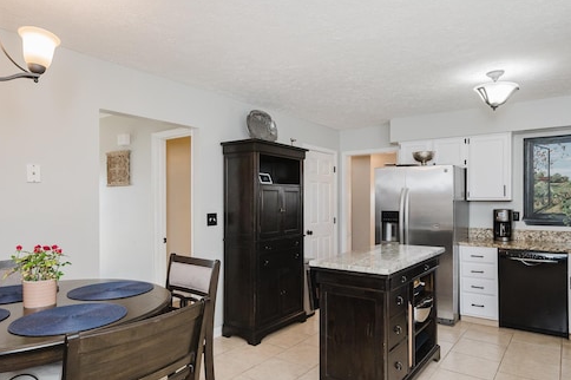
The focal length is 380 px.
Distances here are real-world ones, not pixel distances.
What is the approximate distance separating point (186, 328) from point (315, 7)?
1.79m

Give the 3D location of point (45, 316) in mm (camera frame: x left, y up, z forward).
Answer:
(967, -513, 1549)

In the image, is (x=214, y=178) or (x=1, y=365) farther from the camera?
(x=214, y=178)

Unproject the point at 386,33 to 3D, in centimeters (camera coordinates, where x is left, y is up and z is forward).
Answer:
(-65, 101, 244)

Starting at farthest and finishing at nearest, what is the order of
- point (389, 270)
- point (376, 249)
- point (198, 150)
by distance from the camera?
point (198, 150), point (376, 249), point (389, 270)

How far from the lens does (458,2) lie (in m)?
2.06

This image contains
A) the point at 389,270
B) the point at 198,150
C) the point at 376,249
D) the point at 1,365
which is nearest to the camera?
the point at 1,365

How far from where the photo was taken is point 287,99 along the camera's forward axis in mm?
4059

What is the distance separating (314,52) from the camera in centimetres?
277

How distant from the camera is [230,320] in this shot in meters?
3.70

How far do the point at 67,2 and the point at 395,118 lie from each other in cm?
376

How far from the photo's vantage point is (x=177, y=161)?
4788 mm

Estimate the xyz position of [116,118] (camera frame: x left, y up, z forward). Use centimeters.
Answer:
(217, 91, 498)

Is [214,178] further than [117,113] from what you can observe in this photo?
Yes

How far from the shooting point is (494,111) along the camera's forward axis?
415cm

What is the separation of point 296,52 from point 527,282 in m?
3.11

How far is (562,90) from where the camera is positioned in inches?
142

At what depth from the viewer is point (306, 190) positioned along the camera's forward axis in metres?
4.95

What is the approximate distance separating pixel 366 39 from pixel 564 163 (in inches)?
119

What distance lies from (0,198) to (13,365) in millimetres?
1591

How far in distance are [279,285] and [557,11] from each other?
3088 millimetres

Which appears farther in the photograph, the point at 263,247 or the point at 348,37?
the point at 263,247

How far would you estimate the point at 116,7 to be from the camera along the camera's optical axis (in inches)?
86.0
